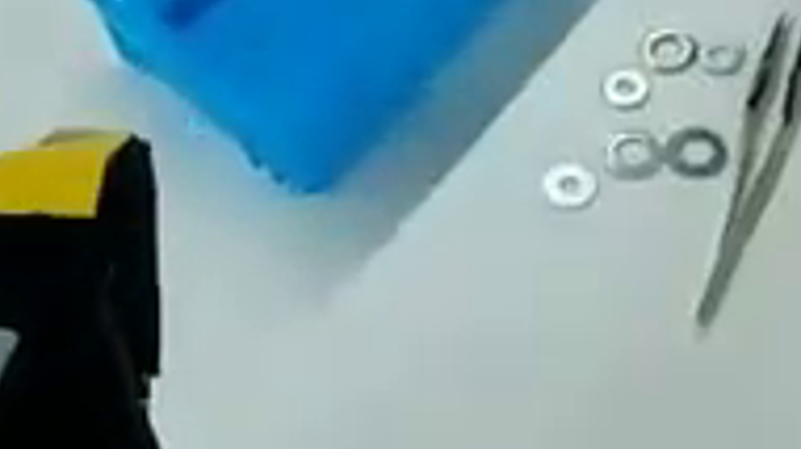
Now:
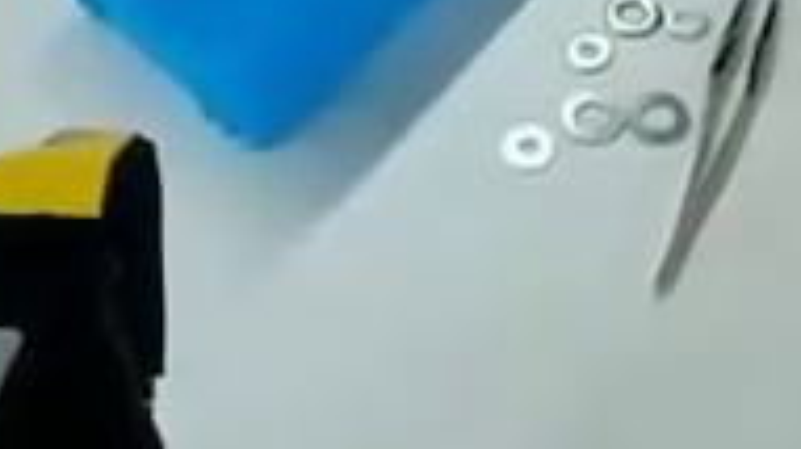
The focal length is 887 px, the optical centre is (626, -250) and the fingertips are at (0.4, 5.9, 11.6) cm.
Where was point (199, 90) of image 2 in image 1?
[245, 137]
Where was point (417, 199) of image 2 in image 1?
[460, 237]
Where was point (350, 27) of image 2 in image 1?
[390, 70]
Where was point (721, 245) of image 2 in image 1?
[759, 275]
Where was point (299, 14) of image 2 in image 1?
[341, 60]
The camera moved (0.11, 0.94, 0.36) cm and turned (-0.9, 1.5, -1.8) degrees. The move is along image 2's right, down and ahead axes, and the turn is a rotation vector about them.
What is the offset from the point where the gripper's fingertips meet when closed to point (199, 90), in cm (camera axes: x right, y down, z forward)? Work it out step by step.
In image 1: (245, 137)
Lens distortion: too large to triangulate
Depth ≈ 21.6 cm
Right of the camera ≈ -12.0 cm
Down from the camera ≈ 9.6 cm
Offset = (right, down, depth) - fingertips = (-12.0, 9.6, 21.6) - (0.4, 5.9, 11.6) = (-12.4, 3.7, 10.0) cm
Between the fingers? no
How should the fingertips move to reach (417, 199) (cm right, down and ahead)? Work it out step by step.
In image 1: (460, 237)
Lens distortion: too large to triangulate
Depth ≈ 22.5 cm
Right of the camera ≈ -6.0 cm
Down from the camera ≈ 12.8 cm
Offset = (right, down, depth) - fingertips = (-6.0, 12.8, 22.5) - (0.4, 5.9, 11.6) = (-6.4, 6.9, 10.9) cm
Between the fingers? no
